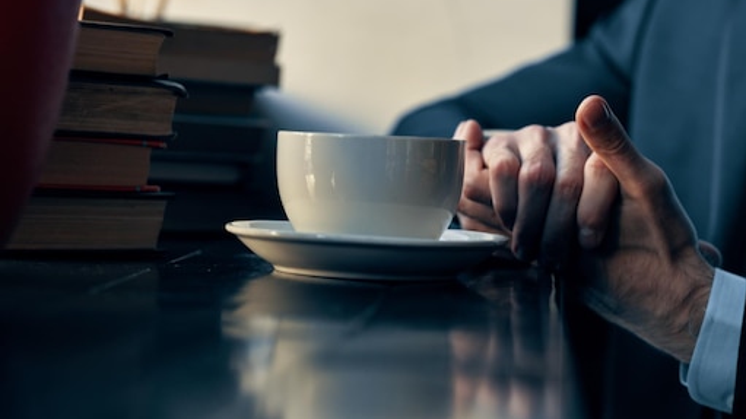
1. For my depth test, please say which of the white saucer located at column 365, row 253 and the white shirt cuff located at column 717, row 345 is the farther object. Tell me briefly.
Probably the white shirt cuff.
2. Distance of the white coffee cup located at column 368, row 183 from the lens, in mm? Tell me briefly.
It's roughly 889 millimetres from the lens.
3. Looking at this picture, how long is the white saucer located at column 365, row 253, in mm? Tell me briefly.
Approximately 135 millimetres.
